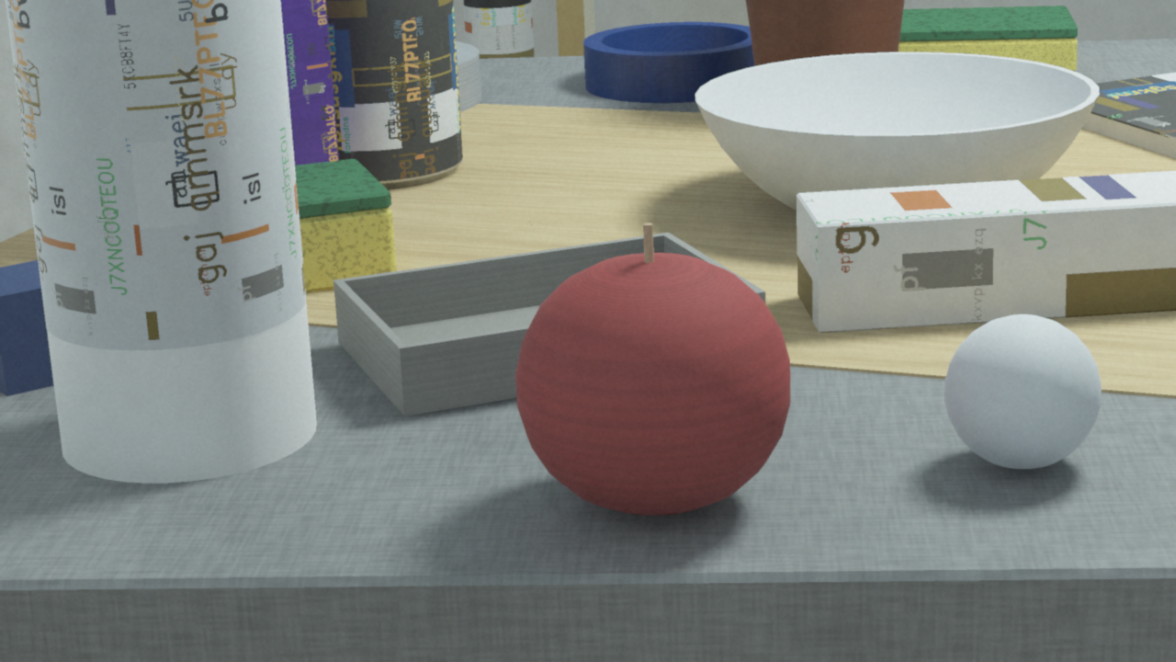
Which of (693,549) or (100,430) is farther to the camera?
(100,430)

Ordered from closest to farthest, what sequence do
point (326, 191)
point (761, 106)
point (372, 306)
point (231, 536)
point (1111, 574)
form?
point (1111, 574) → point (231, 536) → point (372, 306) → point (326, 191) → point (761, 106)

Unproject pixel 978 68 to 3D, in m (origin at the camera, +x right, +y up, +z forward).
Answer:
(0.165, 0.110, 0.913)

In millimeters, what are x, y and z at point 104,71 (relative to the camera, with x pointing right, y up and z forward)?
(-130, 70, 583)

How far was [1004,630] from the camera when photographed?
1.780ft

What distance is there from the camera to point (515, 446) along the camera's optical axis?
0.635 metres

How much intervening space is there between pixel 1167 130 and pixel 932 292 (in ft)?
0.872

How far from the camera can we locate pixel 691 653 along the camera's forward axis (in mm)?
550

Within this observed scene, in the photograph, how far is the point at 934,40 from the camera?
1.108 meters

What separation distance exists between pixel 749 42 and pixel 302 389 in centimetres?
51.1

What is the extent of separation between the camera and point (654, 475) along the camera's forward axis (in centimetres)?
55.2

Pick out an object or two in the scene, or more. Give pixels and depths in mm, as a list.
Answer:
- bowl (895, 108): 922 mm
- ball (1023, 392): 578 mm

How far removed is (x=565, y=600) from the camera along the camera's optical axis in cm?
54.8

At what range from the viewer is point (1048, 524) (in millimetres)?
565

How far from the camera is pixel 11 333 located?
69.3 cm

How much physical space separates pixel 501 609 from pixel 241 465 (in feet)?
0.367

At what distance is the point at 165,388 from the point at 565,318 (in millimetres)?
126

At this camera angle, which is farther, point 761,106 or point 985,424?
point 761,106
